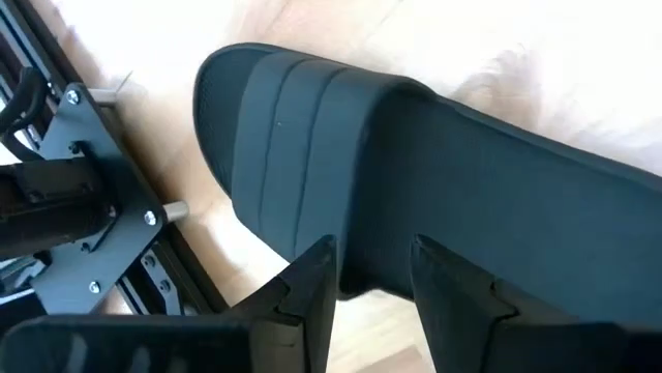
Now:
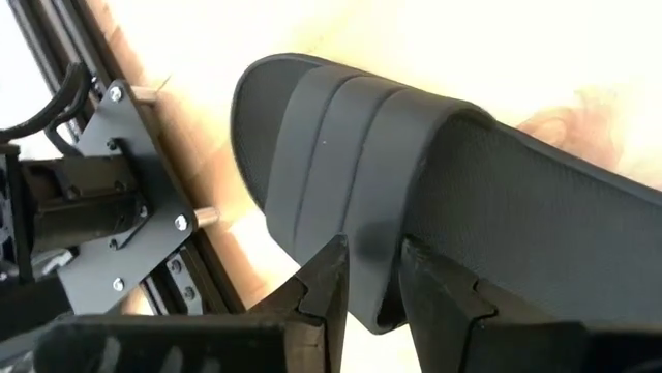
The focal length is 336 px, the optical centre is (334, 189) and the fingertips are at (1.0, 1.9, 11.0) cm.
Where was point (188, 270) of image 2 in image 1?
[162, 265]
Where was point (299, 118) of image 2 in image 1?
[255, 105]
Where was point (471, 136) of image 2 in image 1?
[412, 109]
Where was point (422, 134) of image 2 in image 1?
[363, 111]
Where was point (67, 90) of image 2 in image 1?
[22, 97]
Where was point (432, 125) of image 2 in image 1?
[372, 103]
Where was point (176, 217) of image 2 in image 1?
[145, 213]
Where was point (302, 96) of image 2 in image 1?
[256, 84]
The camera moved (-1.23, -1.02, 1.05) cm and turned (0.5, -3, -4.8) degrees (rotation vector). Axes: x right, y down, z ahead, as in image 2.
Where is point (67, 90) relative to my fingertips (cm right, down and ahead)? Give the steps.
Same point in image 1: (22, 97)
Lens distortion: small
With the camera's turn undone = (22, 97) rotated by (-0.5, 3, 4.8) degrees = (62, 80)
Parallax in y = 80 - 90 = -10 px
Pixels from centre = 80 - 189 = -109 px
Depth = (focal length × move down - pixels from centre × move ahead) / parallax = (336 × (-1.02) - (-109) × 1.05) / (-10) = (-342.72 - (-114.45)) / (-10) = -228.27 / (-10) = 22.8 cm
Right of the camera ≈ -18.3 cm
Down from the camera ≈ -6.8 cm
From the fingertips = (right, down, depth) - fingertips = (-18.3, -6.8, 22.8) - (1.0, 1.9, 11.0) = (-19.3, -8.7, 11.8) cm
Would the fingertips close on that exact spot? no
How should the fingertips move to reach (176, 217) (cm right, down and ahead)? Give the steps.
Same point in image 1: (145, 213)
Lens distortion: small
With the camera's turn undone = (145, 213) rotated by (-0.5, 3, 4.8) degrees = (166, 200)
Parallax in y = 200 - 217 = -17 px
Pixels from centre = 200 - 189 = 11 px
Depth = (focal length × move down - pixels from centre × move ahead) / parallax = (336 × (-1.02) - 11 × 1.05) / (-17) = (-342.72 - 11.55) / (-17) = -354.27 / (-17) = 20.8 cm
Right of the camera = (x - centre x) × depth / focal length = (176 - 334) × 20.8 / 336 = -9.8 cm
Down from the camera = (y - centre y) × depth / focal length = (217 - 189) × 20.8 / 336 = 1.7 cm
From the fingertips = (right, down, depth) - fingertips = (-9.8, 1.7, 20.8) - (1.0, 1.9, 11.0) = (-10.8, -0.2, 9.8) cm
Would the fingertips close on that exact spot? no
